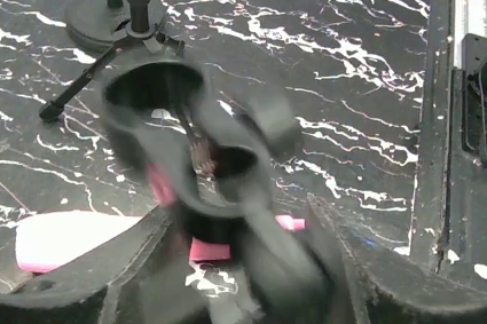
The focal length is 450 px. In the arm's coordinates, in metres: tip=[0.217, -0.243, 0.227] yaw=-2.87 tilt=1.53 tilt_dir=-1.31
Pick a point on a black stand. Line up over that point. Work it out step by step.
Black stand: pixel (138, 28)
Spot straight below the gripper: (247, 203)
Error right in the image ~ -0.076 m
Error up in the image ~ 0.215 m
Image right, in the arm's axes = (cos(yaw), sin(yaw)) = (cos(-2.87), sin(-2.87)) = (-0.963, -0.268)
Image up, in the arm's axes = (-sin(yaw), cos(yaw)) = (0.268, -0.963)
Move = error right * image right + error up * image up = -0.076 * (-0.963, -0.268) + 0.215 * (0.268, -0.963) = (0.131, -0.187) m
Goal = tip + move = (0.217, -0.243) + (0.131, -0.187) = (0.348, -0.430) m
Length of the move = sqrt(0.131**2 + (-0.187)**2) = 0.228 m
Already lined up (within 0.02 m)? 0.228 >= 0.02, so no
